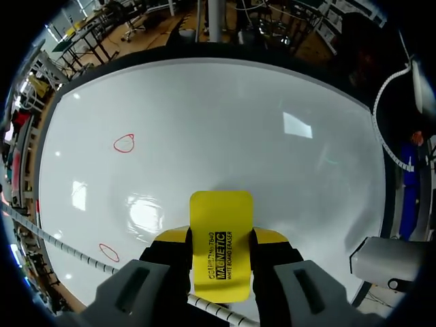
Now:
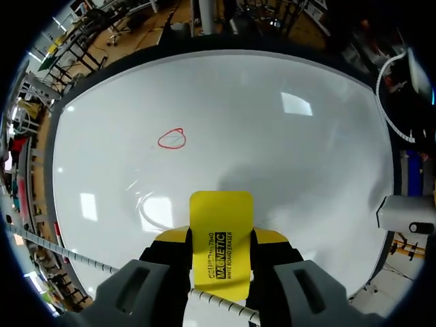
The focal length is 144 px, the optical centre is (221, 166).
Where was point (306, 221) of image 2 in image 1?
hidden
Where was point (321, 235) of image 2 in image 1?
hidden
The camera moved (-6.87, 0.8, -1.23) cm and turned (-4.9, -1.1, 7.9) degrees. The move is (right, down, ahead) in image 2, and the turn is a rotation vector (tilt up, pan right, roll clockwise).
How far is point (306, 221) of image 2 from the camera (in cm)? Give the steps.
Same point in image 1: hidden, so can't triangulate
Depth by eye ~ 15.9 cm
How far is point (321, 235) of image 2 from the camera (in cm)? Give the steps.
Same point in image 1: hidden, so can't triangulate
Depth by eye ~ 15.7 cm
